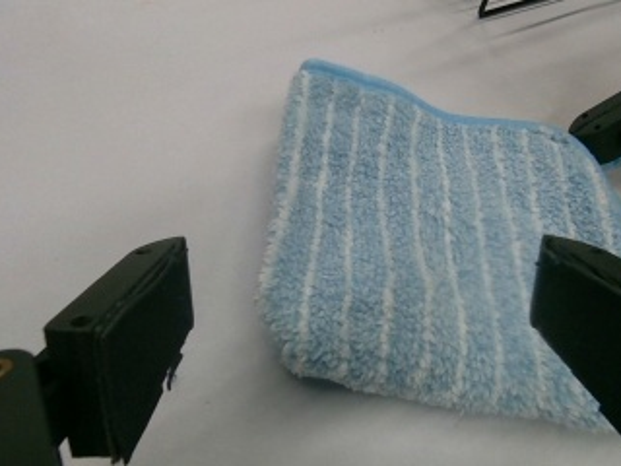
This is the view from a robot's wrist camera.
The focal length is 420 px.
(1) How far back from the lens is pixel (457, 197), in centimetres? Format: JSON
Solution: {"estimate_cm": 17.4}
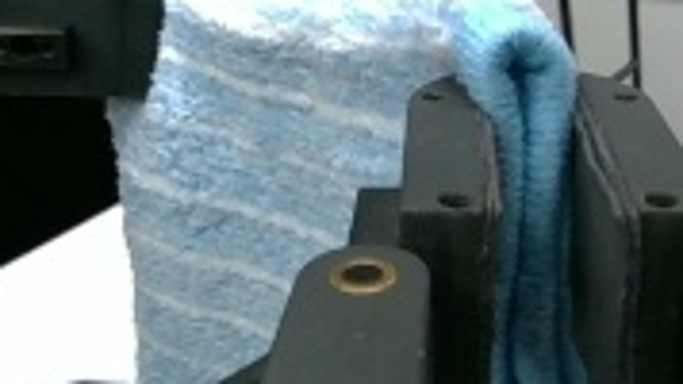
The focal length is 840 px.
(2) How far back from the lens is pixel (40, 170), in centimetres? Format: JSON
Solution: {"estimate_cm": 158.5}
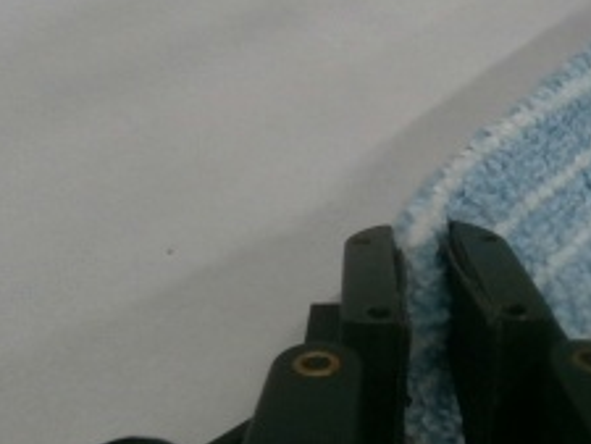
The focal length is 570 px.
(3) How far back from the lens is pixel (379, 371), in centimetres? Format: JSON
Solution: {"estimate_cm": 7.0}
